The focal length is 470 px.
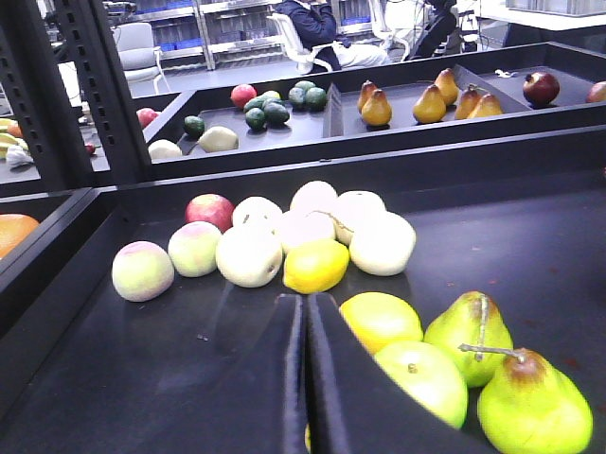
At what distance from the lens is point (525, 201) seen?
724 mm

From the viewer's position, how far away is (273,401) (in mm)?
71

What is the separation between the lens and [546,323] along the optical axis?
0.485 metres

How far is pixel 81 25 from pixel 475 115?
74.3cm

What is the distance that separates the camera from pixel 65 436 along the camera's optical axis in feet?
1.441

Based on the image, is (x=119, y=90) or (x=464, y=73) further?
(x=464, y=73)

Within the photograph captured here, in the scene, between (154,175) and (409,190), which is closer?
(409,190)

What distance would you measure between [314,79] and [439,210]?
0.911m

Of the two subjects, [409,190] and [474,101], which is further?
[474,101]

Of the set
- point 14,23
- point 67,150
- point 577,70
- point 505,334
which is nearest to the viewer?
point 505,334

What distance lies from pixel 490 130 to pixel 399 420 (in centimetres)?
89.8

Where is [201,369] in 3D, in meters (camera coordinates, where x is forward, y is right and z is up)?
(0.495, -0.105, -0.165)

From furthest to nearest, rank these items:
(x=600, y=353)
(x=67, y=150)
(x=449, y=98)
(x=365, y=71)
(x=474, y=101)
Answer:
(x=365, y=71) > (x=449, y=98) > (x=474, y=101) > (x=67, y=150) > (x=600, y=353)

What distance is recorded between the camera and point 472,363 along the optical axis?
395 millimetres

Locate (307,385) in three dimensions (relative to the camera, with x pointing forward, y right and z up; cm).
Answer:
(10.5, 0.1, -3.9)

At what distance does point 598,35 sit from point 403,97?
1.107m

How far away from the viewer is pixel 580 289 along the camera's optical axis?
525 millimetres

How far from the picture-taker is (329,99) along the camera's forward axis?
131.2 cm

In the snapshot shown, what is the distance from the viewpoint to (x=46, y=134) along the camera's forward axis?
2.702 feet

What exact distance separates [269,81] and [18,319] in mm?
1134

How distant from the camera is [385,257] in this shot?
22.22 inches

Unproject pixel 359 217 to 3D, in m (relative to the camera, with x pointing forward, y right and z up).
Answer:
(0.636, 0.078, -0.006)

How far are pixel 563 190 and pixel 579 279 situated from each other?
0.814ft
